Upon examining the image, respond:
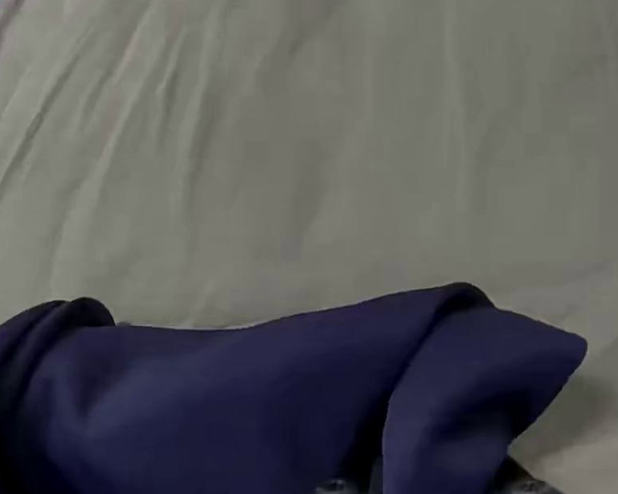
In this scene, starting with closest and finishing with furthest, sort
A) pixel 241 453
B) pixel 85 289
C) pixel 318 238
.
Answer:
pixel 241 453 → pixel 318 238 → pixel 85 289

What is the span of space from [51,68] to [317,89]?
0.215 metres

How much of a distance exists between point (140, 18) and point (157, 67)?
58 millimetres

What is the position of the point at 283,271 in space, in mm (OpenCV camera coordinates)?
(-8, 7, 138)

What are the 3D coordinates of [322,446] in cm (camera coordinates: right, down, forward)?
(0.1, 4.5, 9.9)

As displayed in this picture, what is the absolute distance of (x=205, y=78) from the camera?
18.6 centimetres

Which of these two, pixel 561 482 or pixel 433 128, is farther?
pixel 433 128

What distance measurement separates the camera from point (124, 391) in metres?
0.121

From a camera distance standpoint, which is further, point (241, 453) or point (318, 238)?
point (318, 238)

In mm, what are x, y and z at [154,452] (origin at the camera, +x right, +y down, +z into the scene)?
(-44, 53, 113)

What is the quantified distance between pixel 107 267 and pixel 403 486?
139mm

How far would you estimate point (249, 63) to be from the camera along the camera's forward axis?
6.99 inches

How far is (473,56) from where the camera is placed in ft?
0.448

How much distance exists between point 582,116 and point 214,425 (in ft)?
0.437

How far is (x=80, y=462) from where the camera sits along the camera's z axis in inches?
4.82

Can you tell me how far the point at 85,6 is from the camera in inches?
11.16

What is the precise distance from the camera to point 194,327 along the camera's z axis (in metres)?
0.145

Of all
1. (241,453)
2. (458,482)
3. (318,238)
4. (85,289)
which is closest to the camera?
(458,482)

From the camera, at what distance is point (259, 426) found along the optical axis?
0.105m

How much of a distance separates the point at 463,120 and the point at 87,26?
10.34 inches

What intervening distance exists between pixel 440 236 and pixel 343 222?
30 millimetres

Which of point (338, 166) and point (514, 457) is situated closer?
point (514, 457)

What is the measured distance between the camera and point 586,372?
3.68 inches
